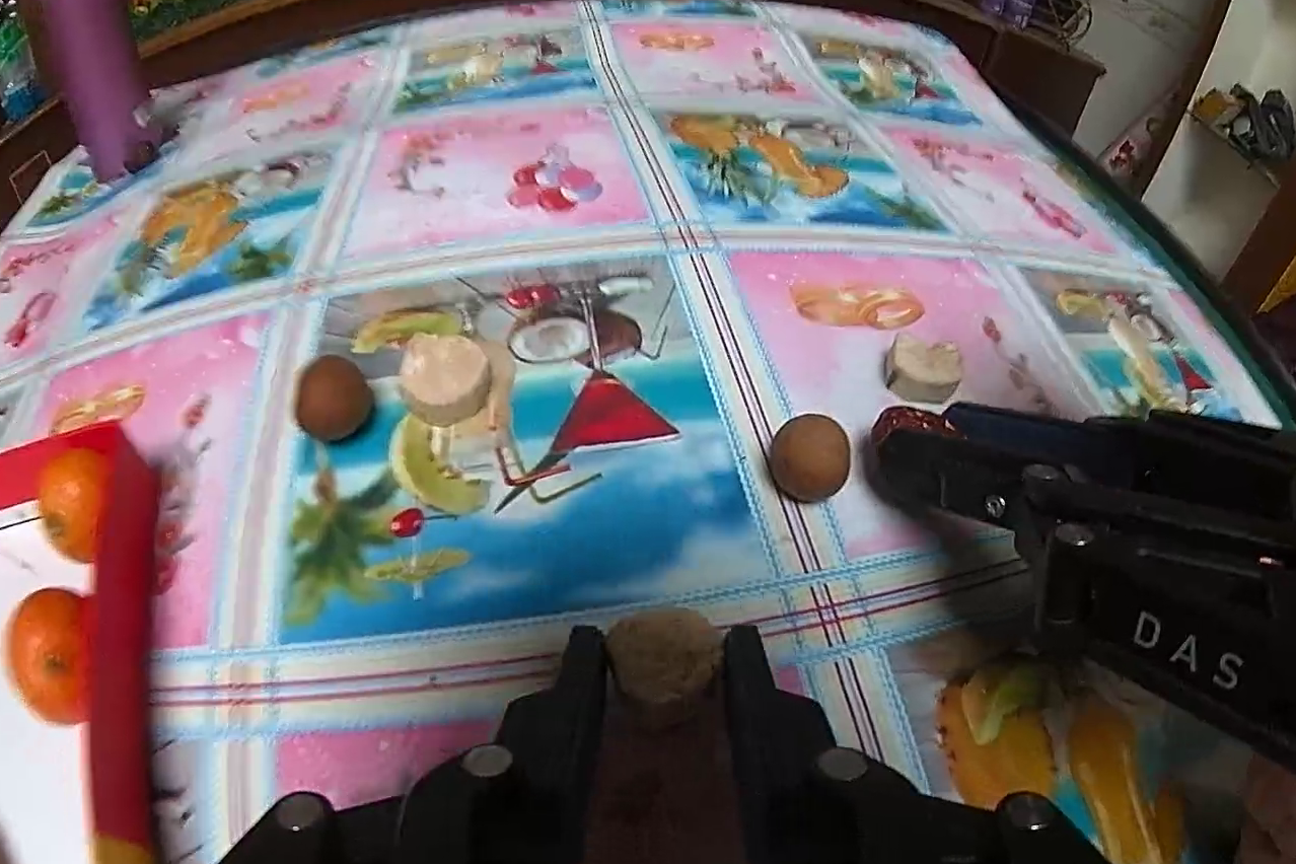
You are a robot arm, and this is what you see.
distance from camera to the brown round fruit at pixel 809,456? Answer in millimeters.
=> approx. 148 mm
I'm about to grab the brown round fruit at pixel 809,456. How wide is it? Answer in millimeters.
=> approx. 20 mm
